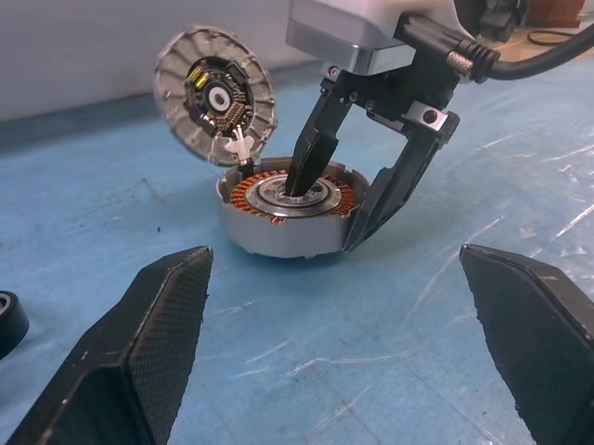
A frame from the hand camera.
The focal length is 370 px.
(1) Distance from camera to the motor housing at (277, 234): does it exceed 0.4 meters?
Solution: no
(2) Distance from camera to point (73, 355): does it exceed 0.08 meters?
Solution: no
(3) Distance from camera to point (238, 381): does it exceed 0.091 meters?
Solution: yes
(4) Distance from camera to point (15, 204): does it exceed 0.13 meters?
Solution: yes
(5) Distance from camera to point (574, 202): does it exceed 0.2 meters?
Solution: yes
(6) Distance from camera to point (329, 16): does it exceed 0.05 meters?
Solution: yes
